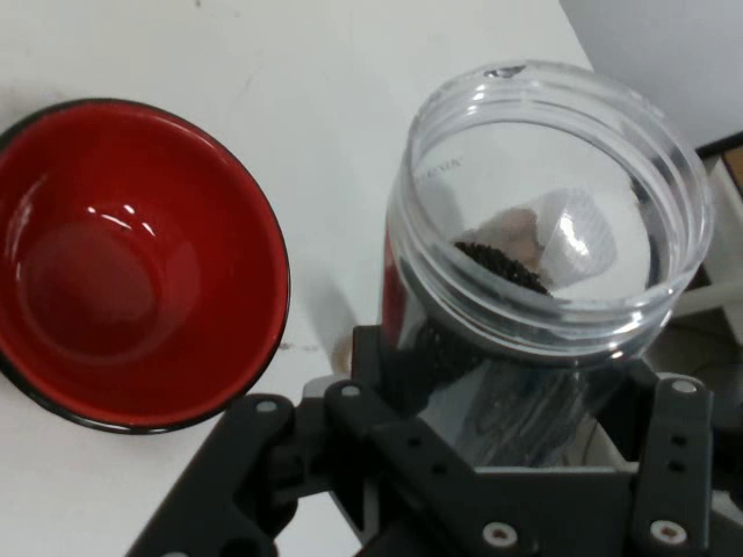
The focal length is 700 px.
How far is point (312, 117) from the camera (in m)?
0.50
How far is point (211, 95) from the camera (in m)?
0.45
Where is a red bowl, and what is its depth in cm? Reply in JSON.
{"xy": [145, 266], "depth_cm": 37.9}
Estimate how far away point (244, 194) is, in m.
0.37
